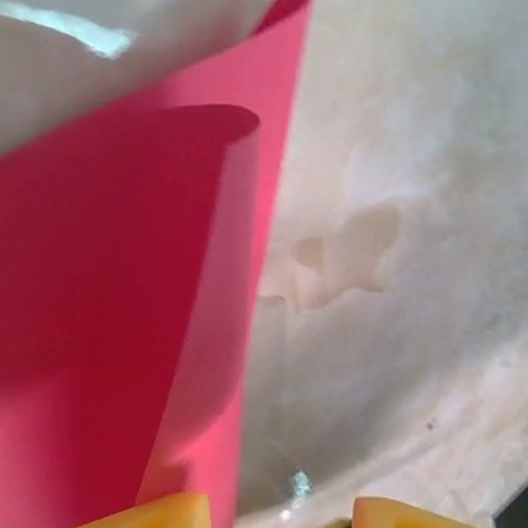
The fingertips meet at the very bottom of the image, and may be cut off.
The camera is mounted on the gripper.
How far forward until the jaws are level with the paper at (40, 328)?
18 mm.
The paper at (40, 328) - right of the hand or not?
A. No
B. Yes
A.
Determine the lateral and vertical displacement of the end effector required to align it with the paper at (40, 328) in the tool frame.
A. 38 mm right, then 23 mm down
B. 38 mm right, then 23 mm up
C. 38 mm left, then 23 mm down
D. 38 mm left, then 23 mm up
D.
